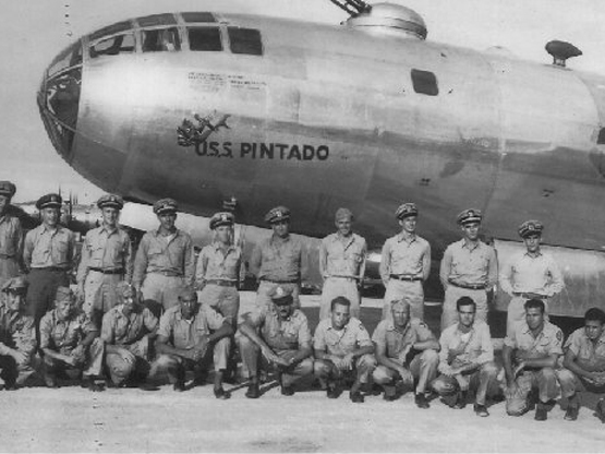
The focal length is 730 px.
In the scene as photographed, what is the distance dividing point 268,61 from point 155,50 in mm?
1319

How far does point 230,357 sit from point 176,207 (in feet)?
5.83

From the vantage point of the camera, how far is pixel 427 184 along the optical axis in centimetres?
927

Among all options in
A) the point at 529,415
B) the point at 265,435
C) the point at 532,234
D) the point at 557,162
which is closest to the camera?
the point at 265,435

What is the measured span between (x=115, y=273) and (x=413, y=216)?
11.0 ft

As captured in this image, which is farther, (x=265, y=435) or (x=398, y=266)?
(x=398, y=266)

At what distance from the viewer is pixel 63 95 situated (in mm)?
8209

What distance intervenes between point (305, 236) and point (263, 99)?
1.87 metres

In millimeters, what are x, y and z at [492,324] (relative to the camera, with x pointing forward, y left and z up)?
(14102, -3648, -1877)

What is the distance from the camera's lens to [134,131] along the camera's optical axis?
8.20 metres

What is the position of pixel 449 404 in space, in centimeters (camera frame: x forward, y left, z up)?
(704, -141, -170)

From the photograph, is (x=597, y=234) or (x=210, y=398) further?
(x=597, y=234)

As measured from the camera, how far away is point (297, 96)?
339 inches

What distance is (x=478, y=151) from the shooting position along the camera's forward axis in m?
9.29

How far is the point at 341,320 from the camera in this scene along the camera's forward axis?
7.32 m

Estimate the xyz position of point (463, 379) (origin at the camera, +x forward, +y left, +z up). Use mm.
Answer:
(7114, -1566, -1477)

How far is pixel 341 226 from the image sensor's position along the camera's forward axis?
804 centimetres

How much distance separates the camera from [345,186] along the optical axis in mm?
8984

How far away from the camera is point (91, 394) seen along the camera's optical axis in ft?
22.7

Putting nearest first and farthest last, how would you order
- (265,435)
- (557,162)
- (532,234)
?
(265,435)
(532,234)
(557,162)

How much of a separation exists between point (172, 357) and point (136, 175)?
2.36 m

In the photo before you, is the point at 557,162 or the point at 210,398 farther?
the point at 557,162

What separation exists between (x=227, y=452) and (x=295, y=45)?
527 centimetres
